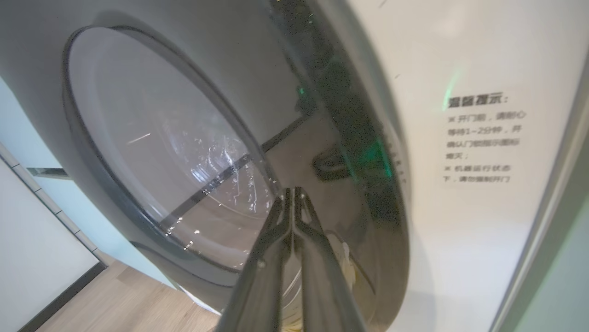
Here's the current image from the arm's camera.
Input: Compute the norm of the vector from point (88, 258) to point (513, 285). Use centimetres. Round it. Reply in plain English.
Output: Taking depth into account, point (88, 258) and point (513, 285) are 128 centimetres apart.
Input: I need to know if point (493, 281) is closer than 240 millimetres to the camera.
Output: Yep
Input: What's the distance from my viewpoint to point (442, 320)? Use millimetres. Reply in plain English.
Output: The range from the camera to point (442, 320) is 174 millimetres.
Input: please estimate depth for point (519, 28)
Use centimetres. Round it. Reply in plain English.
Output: From the lens, point (519, 28) is about 7 centimetres away.
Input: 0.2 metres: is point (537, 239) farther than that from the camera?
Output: Nope
